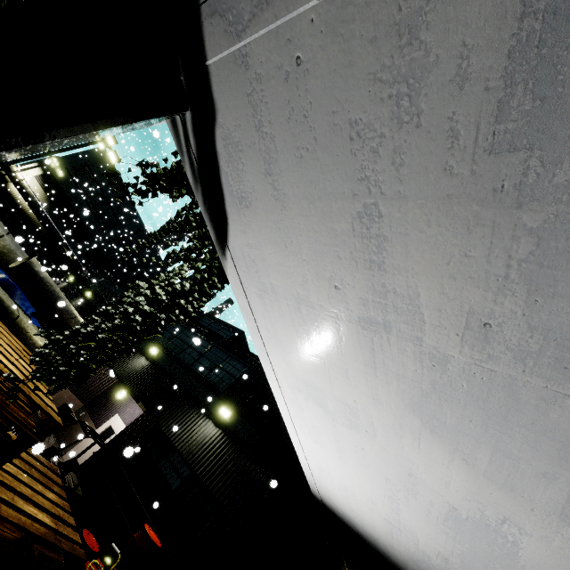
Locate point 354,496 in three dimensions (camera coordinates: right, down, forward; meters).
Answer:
(1.17, 3.55, 4.78)

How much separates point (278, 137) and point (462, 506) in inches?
148

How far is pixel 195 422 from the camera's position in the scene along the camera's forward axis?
1001cm

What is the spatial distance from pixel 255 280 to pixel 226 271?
0.52 meters

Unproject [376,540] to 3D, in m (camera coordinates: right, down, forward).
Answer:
(1.69, 4.71, 5.27)

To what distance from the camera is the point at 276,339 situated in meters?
3.62

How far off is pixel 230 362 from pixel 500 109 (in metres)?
12.3

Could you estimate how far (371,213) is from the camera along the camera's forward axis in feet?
5.82

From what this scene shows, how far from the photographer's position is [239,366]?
1202cm

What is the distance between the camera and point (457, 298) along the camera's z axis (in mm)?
1695

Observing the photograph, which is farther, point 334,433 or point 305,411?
point 305,411

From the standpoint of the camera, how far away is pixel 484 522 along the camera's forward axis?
8.88ft

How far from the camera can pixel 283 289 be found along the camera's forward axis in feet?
9.52

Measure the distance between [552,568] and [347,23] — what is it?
425cm

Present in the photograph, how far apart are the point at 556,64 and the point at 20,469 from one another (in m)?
6.58

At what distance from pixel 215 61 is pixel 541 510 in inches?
159

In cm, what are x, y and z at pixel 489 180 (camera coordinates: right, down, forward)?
(93, -47, 129)

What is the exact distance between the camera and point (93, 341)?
281cm

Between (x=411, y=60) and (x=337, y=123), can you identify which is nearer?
(x=411, y=60)

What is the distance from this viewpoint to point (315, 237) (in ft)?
7.25

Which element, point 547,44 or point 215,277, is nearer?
point 547,44

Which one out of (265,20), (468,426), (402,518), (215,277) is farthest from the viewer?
(402,518)

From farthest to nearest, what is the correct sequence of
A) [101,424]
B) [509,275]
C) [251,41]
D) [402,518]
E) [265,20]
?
[101,424] → [402,518] → [251,41] → [265,20] → [509,275]
